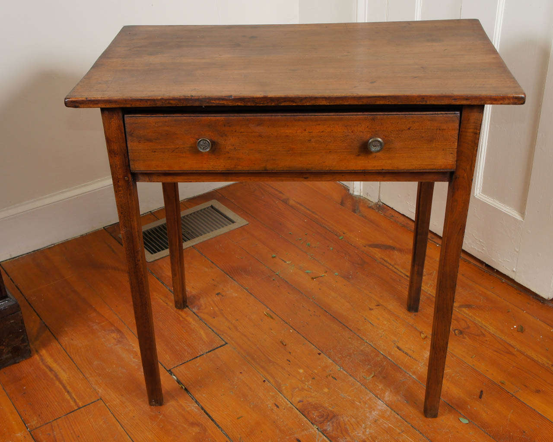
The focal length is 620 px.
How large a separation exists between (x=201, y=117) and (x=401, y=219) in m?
1.32

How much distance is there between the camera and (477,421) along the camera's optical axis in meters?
1.49

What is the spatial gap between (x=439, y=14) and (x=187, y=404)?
1408 millimetres

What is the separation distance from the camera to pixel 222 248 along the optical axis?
217 centimetres

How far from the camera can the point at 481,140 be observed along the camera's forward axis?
6.40 feet

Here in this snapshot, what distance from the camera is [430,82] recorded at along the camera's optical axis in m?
1.15

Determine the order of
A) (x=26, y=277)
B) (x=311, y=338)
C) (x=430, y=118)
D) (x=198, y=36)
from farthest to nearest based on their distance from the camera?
1. (x=26, y=277)
2. (x=311, y=338)
3. (x=198, y=36)
4. (x=430, y=118)

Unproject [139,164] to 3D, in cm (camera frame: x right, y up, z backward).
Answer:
(-27, 11, -120)

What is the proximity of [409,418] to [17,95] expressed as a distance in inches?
61.1

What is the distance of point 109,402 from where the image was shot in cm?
157

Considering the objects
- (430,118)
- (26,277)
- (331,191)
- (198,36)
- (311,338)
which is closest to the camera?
(430,118)

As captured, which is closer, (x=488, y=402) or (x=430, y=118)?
(x=430, y=118)

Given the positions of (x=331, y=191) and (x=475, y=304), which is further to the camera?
(x=331, y=191)

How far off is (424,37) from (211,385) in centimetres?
101

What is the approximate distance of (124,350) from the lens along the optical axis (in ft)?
5.70

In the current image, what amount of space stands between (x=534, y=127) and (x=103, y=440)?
4.71 feet

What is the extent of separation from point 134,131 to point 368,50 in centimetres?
54

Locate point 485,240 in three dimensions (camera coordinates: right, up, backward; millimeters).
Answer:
(689, -65, -2031)

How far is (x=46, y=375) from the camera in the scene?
1667 millimetres

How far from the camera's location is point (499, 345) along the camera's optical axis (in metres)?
1.72

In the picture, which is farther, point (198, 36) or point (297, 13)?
point (297, 13)

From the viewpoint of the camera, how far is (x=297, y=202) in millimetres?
2424

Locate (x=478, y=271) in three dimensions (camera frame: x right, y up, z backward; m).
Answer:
(0.66, -0.17, -2.03)
